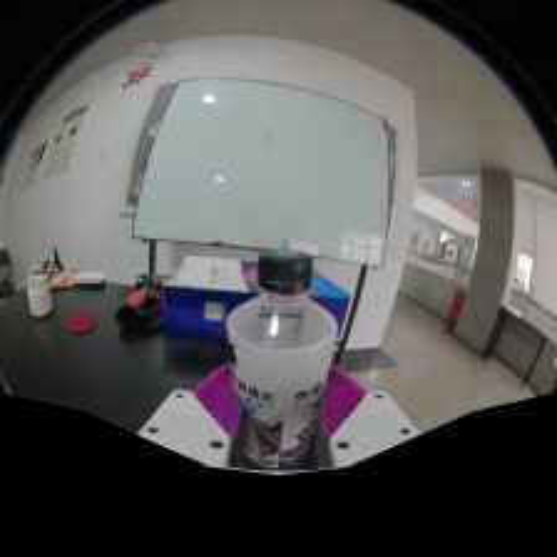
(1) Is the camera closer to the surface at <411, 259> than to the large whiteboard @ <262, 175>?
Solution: No
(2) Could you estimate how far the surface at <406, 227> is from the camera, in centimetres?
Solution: Approximately 149.6 cm
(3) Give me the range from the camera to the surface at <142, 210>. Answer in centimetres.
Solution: Approximately 78.8 cm
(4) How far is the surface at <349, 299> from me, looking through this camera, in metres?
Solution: Approximately 0.489 m
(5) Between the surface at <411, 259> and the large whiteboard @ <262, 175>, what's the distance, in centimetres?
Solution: Approximately 478.2 cm
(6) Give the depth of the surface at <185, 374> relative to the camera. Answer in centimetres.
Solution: Approximately 30.0 cm
